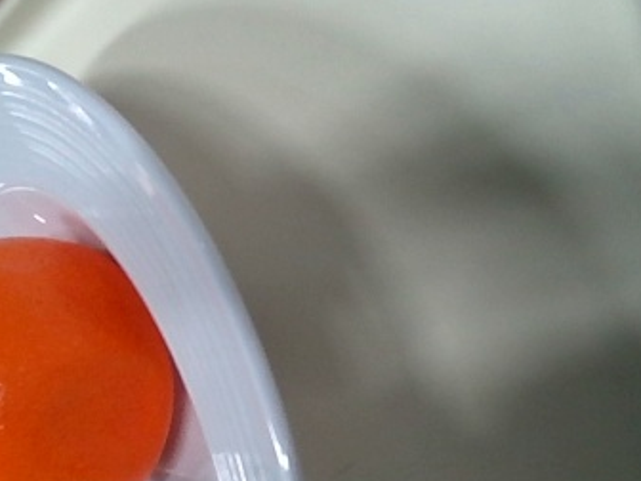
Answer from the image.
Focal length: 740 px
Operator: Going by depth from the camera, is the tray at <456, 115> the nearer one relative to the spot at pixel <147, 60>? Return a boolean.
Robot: true
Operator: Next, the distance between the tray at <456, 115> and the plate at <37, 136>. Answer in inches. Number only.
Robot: 3.6
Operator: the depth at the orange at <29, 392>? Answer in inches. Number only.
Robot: 6.2
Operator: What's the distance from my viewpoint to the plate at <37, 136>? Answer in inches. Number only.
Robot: 6.5
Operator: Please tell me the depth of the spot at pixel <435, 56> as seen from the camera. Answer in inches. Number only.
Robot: 6.0
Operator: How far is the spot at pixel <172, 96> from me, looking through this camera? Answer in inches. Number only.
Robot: 8.1
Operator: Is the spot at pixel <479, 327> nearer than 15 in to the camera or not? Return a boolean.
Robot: true
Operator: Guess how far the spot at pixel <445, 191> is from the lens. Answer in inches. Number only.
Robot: 6.3
